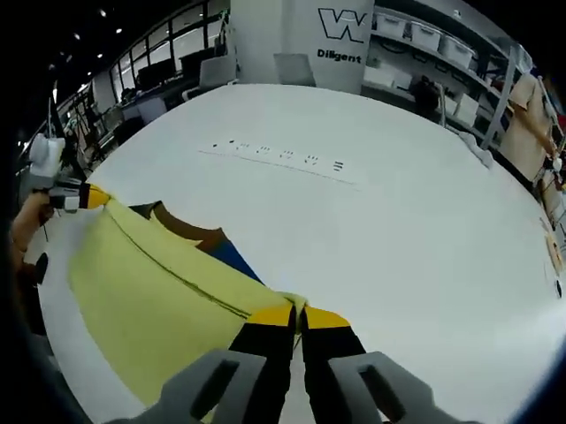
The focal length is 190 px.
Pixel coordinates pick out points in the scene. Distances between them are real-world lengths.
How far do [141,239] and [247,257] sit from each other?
131 millimetres

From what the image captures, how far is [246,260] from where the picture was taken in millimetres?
174

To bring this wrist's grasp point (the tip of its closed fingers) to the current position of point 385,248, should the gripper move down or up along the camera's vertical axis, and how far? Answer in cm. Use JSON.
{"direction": "up", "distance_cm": 2.6}

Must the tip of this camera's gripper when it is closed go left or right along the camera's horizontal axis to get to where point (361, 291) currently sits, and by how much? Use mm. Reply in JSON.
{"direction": "right", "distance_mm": 51}

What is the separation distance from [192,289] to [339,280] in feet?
0.434

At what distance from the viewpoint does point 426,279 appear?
15.7cm

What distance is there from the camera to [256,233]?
193 mm

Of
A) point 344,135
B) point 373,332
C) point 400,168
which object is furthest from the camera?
point 344,135

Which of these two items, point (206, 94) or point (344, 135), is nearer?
point (344, 135)

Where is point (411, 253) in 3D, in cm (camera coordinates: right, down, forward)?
(13.4, 3.6, 17.8)

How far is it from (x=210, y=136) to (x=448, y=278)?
472 millimetres

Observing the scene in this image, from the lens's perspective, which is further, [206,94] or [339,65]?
[339,65]

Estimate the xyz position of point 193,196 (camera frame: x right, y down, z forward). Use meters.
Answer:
(-0.136, -0.034, 0.227)

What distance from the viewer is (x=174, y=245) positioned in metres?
0.157

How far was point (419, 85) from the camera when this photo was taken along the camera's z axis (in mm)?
1159

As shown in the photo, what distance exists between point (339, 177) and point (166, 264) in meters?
0.238

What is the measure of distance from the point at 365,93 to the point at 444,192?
66.07 inches

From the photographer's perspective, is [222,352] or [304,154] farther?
[304,154]

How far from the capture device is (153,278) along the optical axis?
14.1 cm

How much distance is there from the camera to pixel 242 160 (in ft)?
0.908

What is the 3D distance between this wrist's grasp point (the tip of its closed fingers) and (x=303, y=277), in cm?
3.7

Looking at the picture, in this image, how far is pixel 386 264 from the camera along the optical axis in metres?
0.171

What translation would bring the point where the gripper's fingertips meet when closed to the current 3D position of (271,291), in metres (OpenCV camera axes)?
(-0.027, -0.003, 0.004)

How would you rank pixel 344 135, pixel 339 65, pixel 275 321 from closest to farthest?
pixel 275 321
pixel 344 135
pixel 339 65

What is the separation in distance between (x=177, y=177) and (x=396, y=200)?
333mm

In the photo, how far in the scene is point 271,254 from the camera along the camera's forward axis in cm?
17.8

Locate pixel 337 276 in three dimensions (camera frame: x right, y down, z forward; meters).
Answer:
(0.041, 0.052, 0.165)
